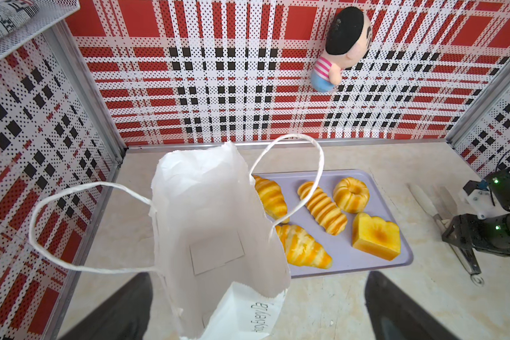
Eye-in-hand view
### The white paper bag at (222,267) within 80 centimeters of the fingers' ends?
yes

